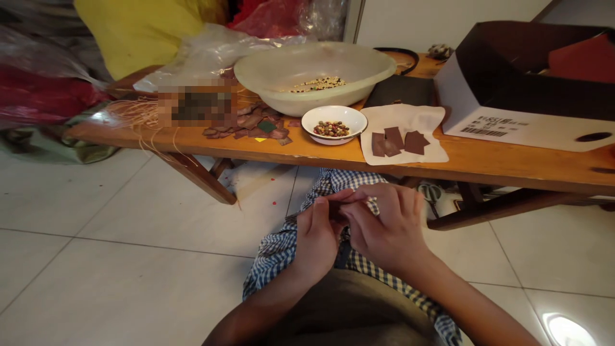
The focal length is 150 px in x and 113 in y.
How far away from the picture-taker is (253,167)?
0.795 metres

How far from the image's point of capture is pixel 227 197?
0.620 meters

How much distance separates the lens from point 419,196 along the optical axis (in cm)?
14.9

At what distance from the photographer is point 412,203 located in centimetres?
14.4

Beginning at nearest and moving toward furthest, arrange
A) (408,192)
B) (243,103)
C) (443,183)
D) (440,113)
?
(408,192), (440,113), (243,103), (443,183)

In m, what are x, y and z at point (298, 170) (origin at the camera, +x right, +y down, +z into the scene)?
(-0.067, -0.027, 0.764)

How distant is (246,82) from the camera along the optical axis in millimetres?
262

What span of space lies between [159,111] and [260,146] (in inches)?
11.79

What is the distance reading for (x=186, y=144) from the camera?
0.986ft

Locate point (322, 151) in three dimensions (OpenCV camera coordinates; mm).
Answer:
(19, -58, 278)

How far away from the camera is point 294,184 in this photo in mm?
726

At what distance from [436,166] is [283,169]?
627 millimetres

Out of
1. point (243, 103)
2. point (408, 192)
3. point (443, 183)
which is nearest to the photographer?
point (408, 192)

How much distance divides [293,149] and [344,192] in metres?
0.149

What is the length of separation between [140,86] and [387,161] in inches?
26.56

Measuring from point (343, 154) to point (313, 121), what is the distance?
0.351 feet

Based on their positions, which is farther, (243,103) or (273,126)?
(243,103)

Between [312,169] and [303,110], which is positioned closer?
[303,110]

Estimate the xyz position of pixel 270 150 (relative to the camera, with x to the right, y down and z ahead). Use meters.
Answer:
(-0.077, -0.060, 0.283)

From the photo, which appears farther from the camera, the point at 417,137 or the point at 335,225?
the point at 417,137

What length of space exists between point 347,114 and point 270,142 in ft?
0.536

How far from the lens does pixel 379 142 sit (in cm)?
27.3

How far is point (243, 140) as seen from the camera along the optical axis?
29.9cm
